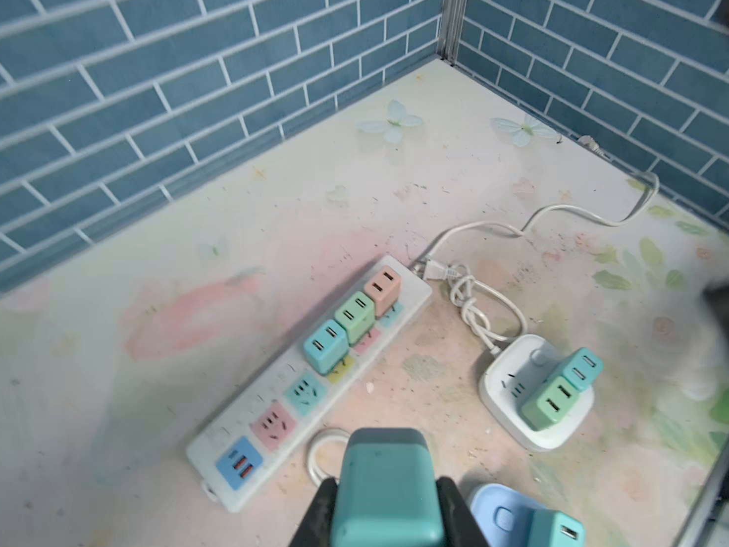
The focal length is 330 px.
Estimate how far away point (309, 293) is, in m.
0.435
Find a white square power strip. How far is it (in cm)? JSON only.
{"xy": [518, 372], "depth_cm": 36.6}
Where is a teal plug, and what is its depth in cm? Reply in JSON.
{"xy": [581, 367], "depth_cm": 32.1}
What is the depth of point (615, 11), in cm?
51.4
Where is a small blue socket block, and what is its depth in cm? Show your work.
Location: (386, 518)
Endpoints: (336, 498), (437, 498)
Span in the image = 437 − 336 = 101 px
Real span ≈ 2.4 cm
Distance from the camera = focal length × real span / span in the image = 330 × 2.4 / 101 = 7.8 cm
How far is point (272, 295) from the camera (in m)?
0.433
